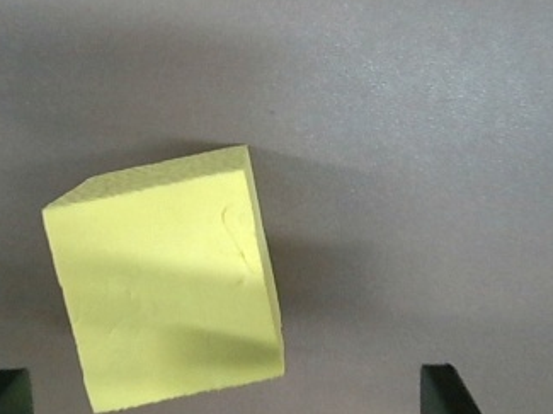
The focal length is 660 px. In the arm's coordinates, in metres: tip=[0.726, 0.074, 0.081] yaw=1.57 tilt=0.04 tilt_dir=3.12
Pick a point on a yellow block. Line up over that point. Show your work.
Yellow block: at (167, 278)
Going straight down, the gripper lands at: (232, 335)
Gap right in the picture ~ -0.018 m
Gap up in the picture ~ 0.017 m
Picture right, in the arm's axes = (cos(yaw), sin(yaw)) = (cos(1.57), sin(1.57)) = (0.001, 1.000)
Picture up, in the arm's axes = (-sin(yaw), cos(yaw)) = (-1.000, 0.001)
Move = gap right * picture right + gap up * picture up = -0.018 * (0.001, 1.000) + 0.017 * (-1.000, 0.001) = (-0.017, -0.018) m
Goal = tip + move = (0.726, 0.074) + (-0.017, -0.018) = (0.709, 0.056) m
Length of the move = sqrt((-0.017)**2 + (-0.018)**2) = 0.025 m
Already lined up (within 0.02 m)? 0.025 >= 0.02, so no
